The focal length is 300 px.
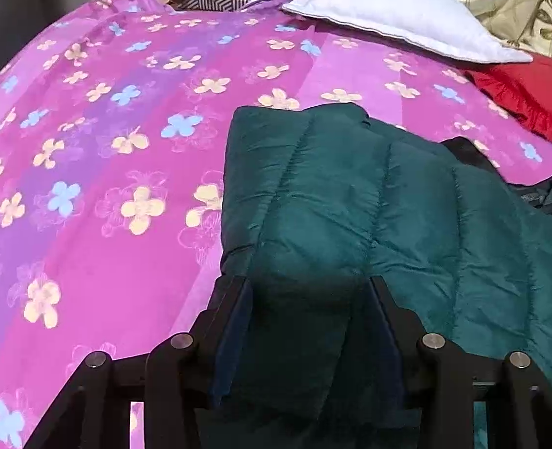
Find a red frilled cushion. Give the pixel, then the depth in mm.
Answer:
[549, 108], 286 mm

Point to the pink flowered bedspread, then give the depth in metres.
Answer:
(65, 172), 0.228 metres

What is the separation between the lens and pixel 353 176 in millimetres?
156

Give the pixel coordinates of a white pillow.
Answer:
(398, 10)

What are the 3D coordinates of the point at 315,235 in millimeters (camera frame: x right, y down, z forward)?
(18, 5, 138)

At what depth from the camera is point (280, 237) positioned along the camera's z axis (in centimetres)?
13.8

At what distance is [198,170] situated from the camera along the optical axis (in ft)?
0.756

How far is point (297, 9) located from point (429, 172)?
38.7 cm

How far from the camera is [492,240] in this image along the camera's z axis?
5.40 inches

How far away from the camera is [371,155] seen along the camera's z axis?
0.543 ft

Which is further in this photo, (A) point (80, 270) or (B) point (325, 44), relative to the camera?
(B) point (325, 44)

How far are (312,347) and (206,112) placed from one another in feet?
0.780

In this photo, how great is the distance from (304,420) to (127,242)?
0.159 meters

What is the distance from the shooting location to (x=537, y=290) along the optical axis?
119 millimetres

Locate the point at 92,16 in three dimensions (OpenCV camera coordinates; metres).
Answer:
(-0.437, -0.452, 0.463)

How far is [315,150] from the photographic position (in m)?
0.162

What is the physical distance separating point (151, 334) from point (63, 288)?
7.8 centimetres

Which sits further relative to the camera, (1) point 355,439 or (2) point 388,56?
(2) point 388,56

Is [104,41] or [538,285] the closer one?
[538,285]

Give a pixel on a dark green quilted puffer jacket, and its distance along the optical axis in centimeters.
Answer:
(432, 230), 14.0 centimeters

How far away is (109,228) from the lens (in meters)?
0.198
